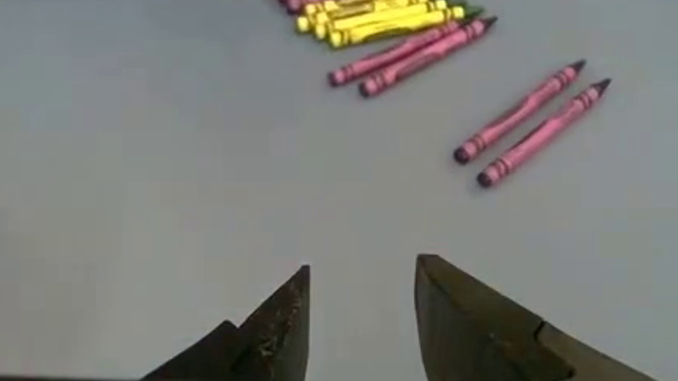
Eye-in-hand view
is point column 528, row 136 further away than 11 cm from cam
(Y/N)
Y

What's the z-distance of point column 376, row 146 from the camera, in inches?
Point column 376, row 146 appears at a camera distance of 10.6 in.

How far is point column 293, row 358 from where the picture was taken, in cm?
Point column 293, row 358 lies at roughly 7.7 cm from the camera.

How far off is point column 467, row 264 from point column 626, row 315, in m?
The distance from point column 626, row 315 to point column 467, row 264 is 0.069 m.

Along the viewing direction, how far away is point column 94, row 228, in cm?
The camera is separated from point column 94, row 228 by 25.3 cm.

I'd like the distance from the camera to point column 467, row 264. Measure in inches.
Point column 467, row 264 appears at a camera distance of 9.4 in.

